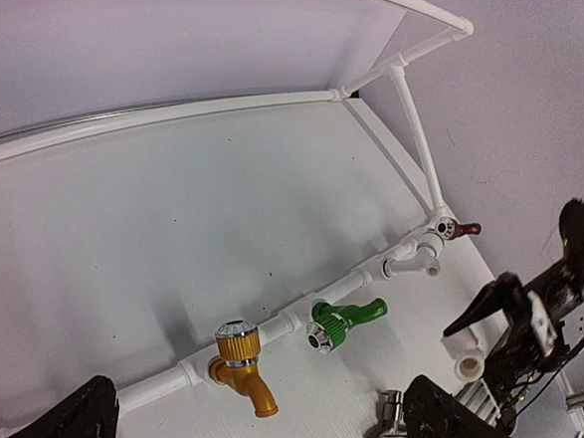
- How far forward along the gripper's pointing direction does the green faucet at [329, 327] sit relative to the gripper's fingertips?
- ~19.2 cm.
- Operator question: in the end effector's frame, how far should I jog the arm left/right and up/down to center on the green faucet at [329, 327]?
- Right 6.7 cm; down 14.8 cm.
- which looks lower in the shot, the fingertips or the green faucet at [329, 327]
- The fingertips.
